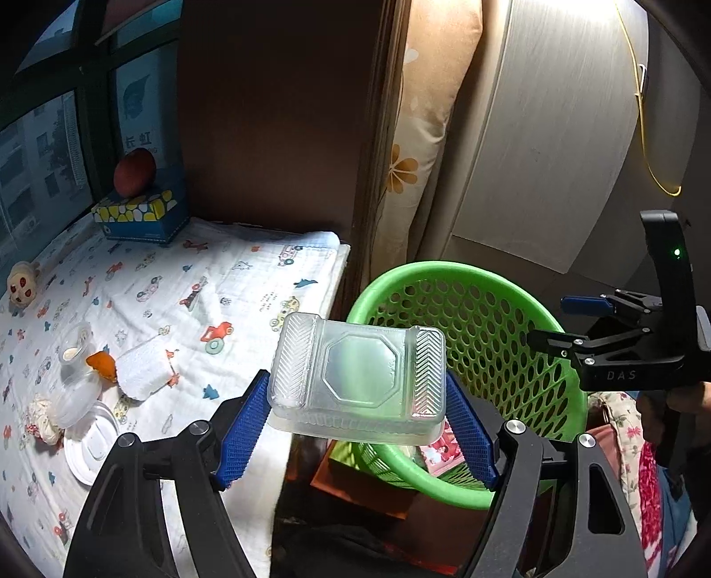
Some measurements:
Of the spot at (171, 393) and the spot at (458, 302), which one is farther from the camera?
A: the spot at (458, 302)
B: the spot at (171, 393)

A

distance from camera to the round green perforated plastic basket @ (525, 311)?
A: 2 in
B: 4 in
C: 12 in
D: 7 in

C

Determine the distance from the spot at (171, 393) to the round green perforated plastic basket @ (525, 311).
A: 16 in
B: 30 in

A

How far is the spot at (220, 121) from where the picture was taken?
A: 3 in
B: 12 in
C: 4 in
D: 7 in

B

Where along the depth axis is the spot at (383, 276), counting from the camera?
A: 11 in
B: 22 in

A

